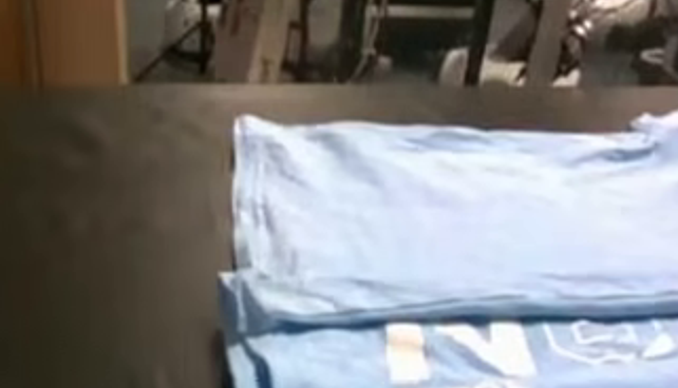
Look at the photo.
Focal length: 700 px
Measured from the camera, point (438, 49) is 160.6 inches away.
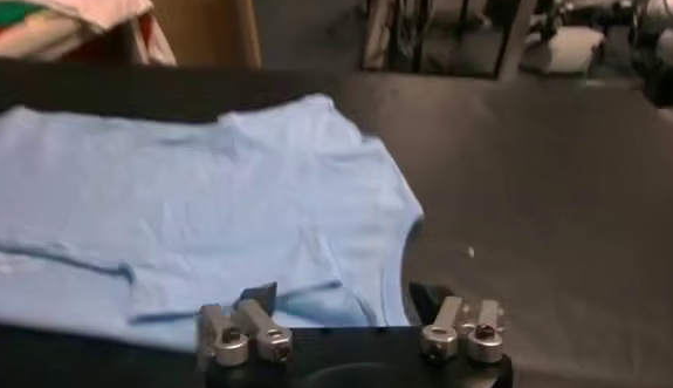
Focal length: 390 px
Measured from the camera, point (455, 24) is 135.9 inches away.
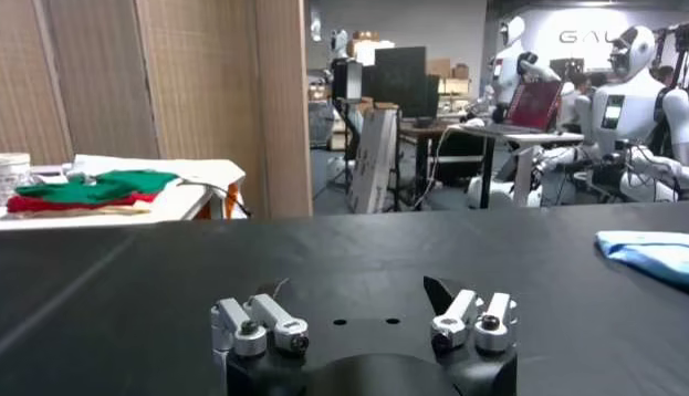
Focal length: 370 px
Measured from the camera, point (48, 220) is 23.8 inches away.
